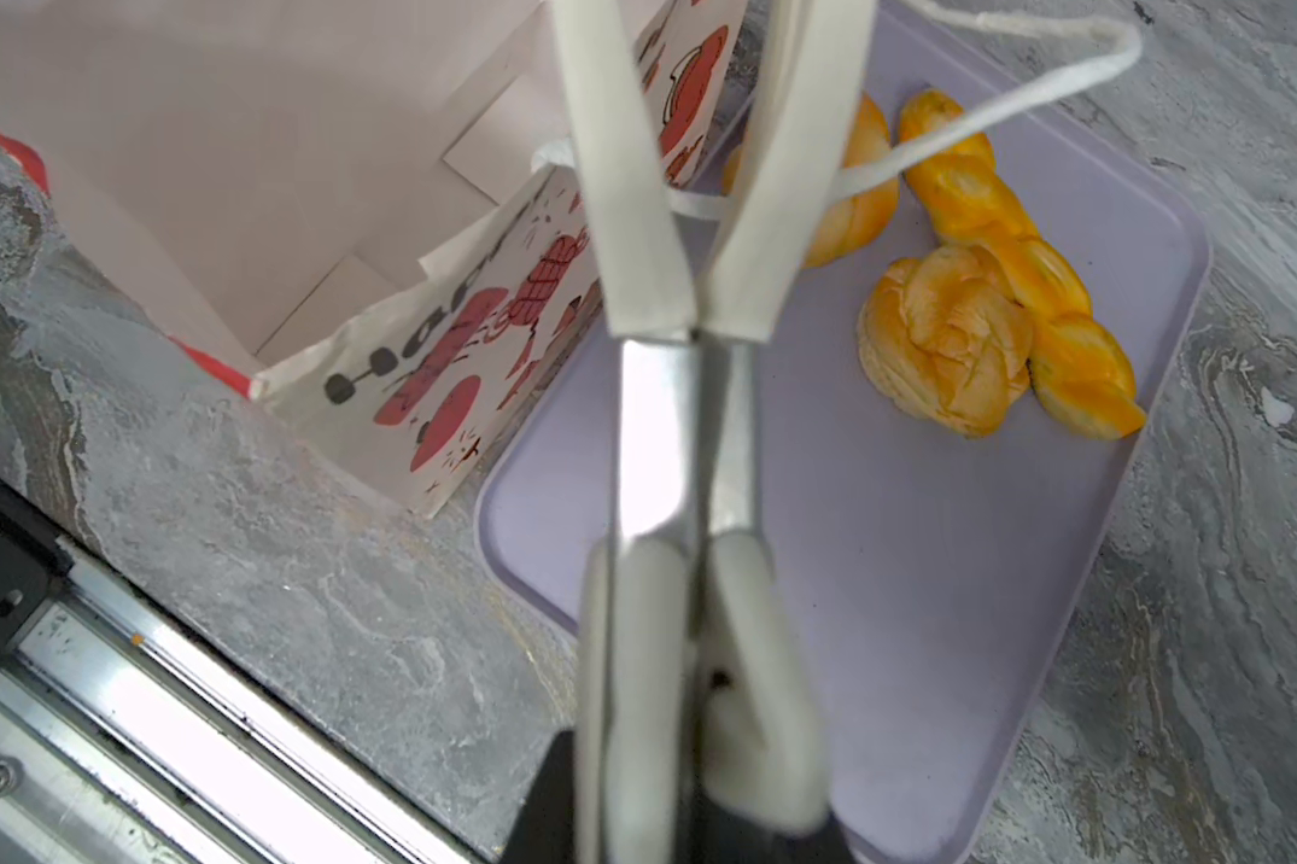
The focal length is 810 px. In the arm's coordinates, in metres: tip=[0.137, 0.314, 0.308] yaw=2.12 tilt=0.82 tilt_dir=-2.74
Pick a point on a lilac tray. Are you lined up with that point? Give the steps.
Lilac tray: at (932, 537)
Going straight down, the gripper lands at: (727, 788)
Offset right in the picture: about 0.171 m
Offset up in the picture: about 0.061 m
Picture right, in the arm's axes = (cos(yaw), sin(yaw)) = (cos(2.12), sin(2.12)) = (-0.522, 0.853)
Picture up, in the arm's axes = (-sin(yaw), cos(yaw)) = (-0.853, -0.522)
Move = offset right * picture right + offset up * picture up = 0.171 * (-0.522, 0.853) + 0.061 * (-0.853, -0.522) = (-0.141, 0.114) m
Target = tip + move = (0.137, 0.314) + (-0.141, 0.114) = (-0.004, 0.428) m
Length of the move = sqrt((-0.141)^2 + 0.114^2) = 0.181 m
Lined up (within 0.02 m)? 0.181 >= 0.02, so no
